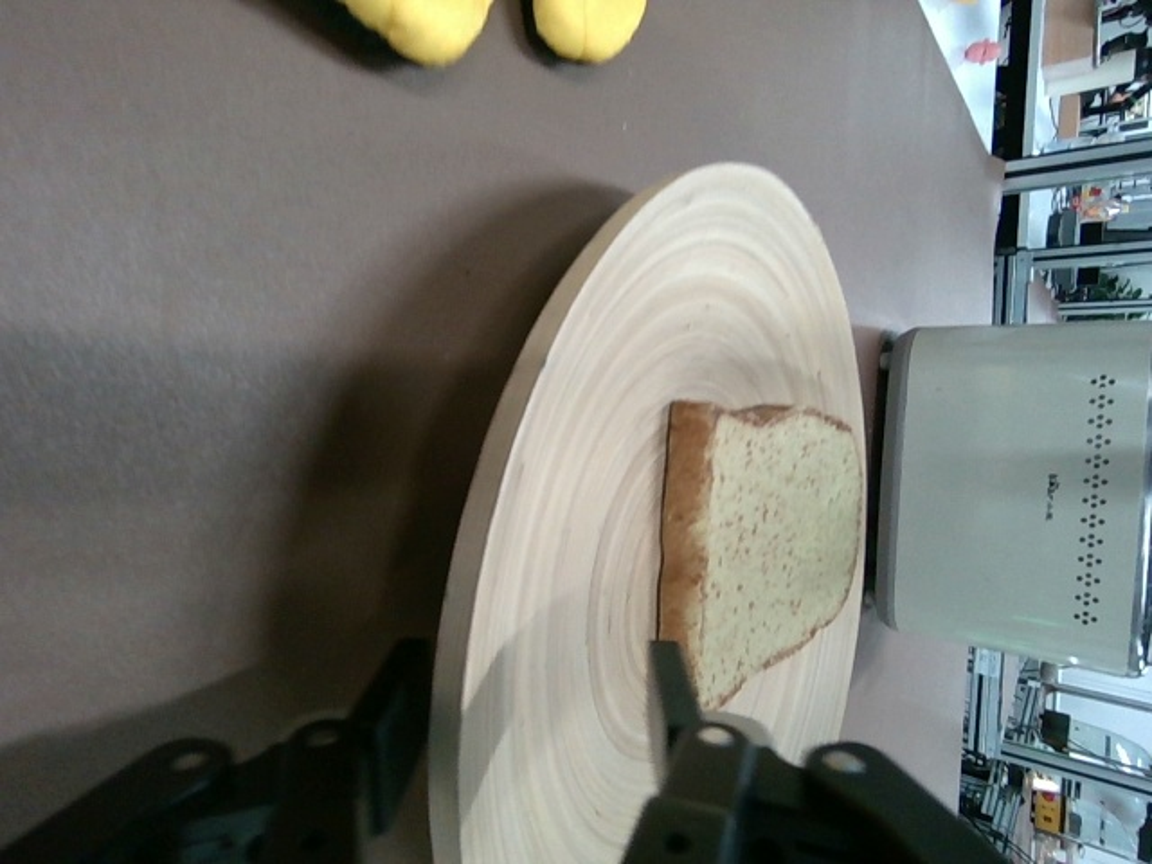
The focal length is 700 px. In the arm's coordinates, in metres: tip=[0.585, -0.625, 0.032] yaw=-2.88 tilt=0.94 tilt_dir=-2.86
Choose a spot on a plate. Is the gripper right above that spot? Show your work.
Plate: at (594, 452)
Where the gripper would land: (509, 694)
Gap right in the image ≈ 0.049 m
Gap up in the image ≈ 0.054 m
Image right, in the arm's axes = (cos(yaw), sin(yaw)) = (cos(-2.88), sin(-2.88)) = (-0.966, -0.259)
Image up, in the arm's axes = (-sin(yaw), cos(yaw)) = (0.259, -0.966)
Move = gap right × image right + gap up × image up = 0.049 × (-0.966, -0.259) + 0.054 × (0.259, -0.966) = (-0.033, -0.065) m
Target = tip + move = (0.585, -0.625) + (-0.033, -0.065) = (0.552, -0.690) m
Length of the move = √((-0.033)² + (-0.065)²) = 0.073 m
Lined up (within 0.02 m)? 0.073 ≥ 0.02, so no
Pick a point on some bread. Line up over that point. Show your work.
Bread: at (765, 530)
Where the gripper would land: (509, 694)
Gap right in the image ≈ 0.147 m
Gap up in the image ≈ 0.016 m
Image right, in the arm's axes = (cos(yaw), sin(yaw)) = (cos(-2.88), sin(-2.88)) = (-0.966, -0.259)
Image up, in the arm's axes = (-sin(yaw), cos(yaw)) = (0.259, -0.966)
Move = gap right × image right + gap up × image up = 0.147 × (-0.966, -0.259) + 0.016 × (0.259, -0.966) = (-0.138, -0.054) m
Target = tip + move = (0.585, -0.625) + (-0.138, -0.054) = (0.447, -0.679) m
Length of the move = √((-0.138)² + (-0.054)²) = 0.148 m
Already lined up (within 0.02 m)? 0.148 ≥ 0.02, so no
